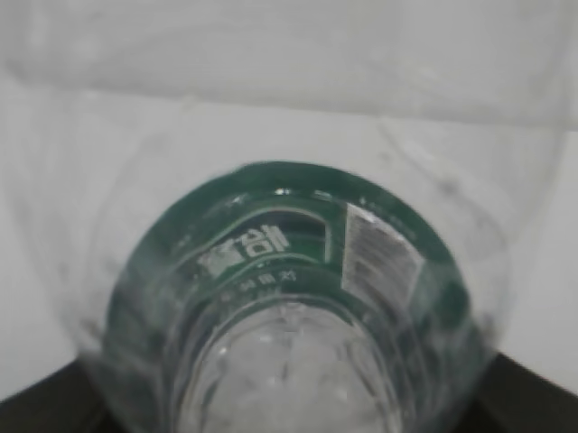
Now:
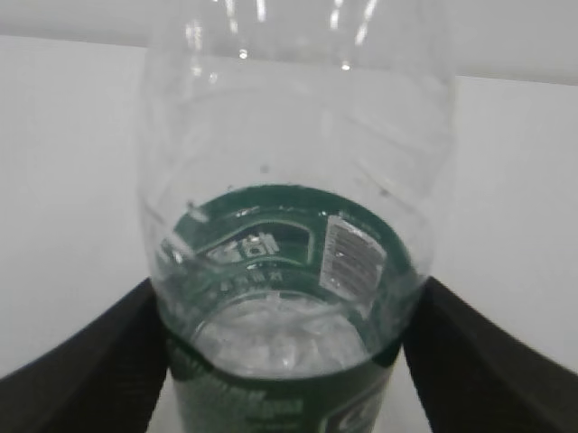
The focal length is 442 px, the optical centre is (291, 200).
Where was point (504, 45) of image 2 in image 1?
[496, 89]
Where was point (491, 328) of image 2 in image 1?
on the gripper
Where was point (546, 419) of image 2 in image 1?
on the gripper
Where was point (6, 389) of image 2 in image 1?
on the gripper
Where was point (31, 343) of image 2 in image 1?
out of view
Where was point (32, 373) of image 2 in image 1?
on the gripper
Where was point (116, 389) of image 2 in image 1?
on the gripper
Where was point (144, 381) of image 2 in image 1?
on the gripper
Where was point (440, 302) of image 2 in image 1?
on the gripper
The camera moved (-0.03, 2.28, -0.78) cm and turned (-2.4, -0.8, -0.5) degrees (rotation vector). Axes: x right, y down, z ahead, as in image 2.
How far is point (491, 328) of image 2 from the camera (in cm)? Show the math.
In image 1: it moves with the camera, so can't triangulate
Depth by eye ≈ 9.0 cm
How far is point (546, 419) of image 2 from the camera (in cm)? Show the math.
In image 1: it moves with the camera, so can't triangulate
Depth by eye ≈ 6.0 cm
